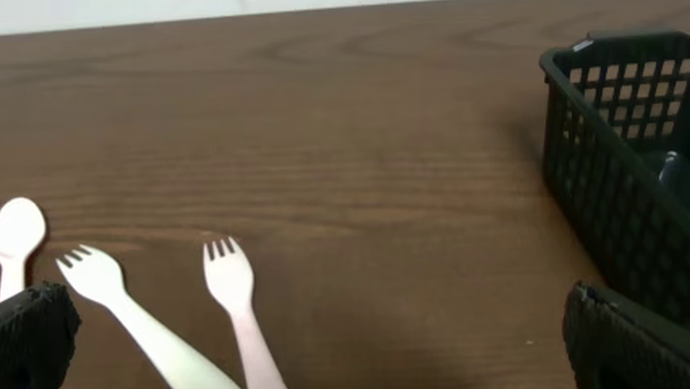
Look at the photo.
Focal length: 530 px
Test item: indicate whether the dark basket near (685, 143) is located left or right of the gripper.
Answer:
Right.
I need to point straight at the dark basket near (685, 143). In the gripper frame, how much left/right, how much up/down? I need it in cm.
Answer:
24.8 centimeters to the right / 9.0 centimeters down.
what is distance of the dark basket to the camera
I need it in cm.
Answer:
~34.7 centimeters.
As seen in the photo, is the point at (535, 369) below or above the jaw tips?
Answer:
Below.
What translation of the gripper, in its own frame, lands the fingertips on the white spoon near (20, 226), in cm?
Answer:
19.1 centimeters to the left / 13.5 centimeters down / 20.6 centimeters forward.
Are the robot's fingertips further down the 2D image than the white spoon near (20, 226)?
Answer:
Yes.
